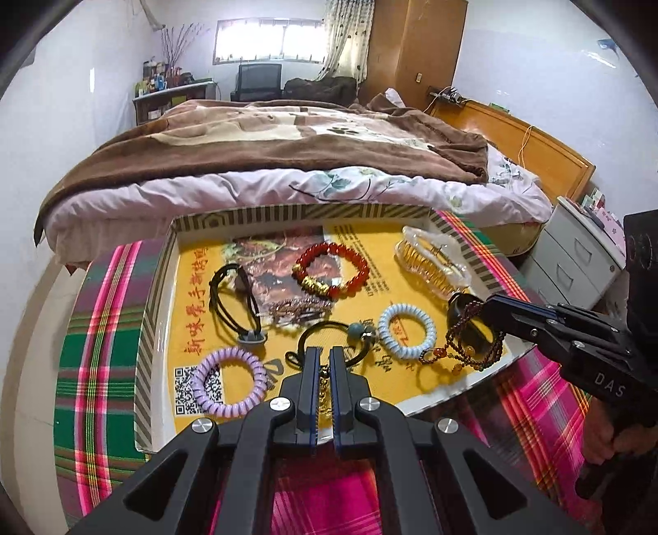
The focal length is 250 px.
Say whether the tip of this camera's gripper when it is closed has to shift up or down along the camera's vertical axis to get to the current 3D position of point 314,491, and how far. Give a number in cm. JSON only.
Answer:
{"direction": "down", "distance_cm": 9.2}

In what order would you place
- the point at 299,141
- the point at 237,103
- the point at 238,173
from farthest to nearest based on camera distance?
the point at 237,103 > the point at 299,141 > the point at 238,173

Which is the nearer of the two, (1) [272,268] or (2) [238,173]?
(1) [272,268]

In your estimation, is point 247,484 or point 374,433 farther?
point 374,433

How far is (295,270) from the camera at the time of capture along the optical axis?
0.231m

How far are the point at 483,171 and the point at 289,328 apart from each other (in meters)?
0.977

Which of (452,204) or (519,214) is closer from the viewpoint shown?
(452,204)

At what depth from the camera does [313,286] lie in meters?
0.221

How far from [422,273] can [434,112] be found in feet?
7.226

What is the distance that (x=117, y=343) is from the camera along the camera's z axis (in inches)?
6.36

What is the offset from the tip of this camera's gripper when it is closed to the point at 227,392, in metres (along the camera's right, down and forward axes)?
(-0.068, 0.037, 0.025)

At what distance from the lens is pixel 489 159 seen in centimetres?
96.0

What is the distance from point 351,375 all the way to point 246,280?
0.440 ft

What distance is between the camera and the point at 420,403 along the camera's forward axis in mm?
167

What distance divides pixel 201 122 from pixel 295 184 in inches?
26.16

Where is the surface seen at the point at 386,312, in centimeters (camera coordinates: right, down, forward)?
(5.1, 2.1, 21.1)

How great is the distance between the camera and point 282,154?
60.6 centimetres

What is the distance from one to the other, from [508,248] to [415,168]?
511 mm

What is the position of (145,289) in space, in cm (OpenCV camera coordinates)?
(-18.0, 0.1, 20.6)

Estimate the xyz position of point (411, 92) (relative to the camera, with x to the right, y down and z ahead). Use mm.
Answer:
(706, -1604, 1530)

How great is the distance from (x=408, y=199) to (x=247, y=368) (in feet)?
1.823

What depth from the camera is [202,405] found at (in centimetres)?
14.0

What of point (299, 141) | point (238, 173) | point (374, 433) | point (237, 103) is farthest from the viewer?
point (237, 103)

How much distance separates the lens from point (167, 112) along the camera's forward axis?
1022 millimetres

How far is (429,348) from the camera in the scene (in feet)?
0.638

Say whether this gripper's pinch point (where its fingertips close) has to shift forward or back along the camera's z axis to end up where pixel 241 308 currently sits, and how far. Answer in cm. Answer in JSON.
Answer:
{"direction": "forward", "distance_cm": 7.3}

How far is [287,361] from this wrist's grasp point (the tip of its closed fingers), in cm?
5.8
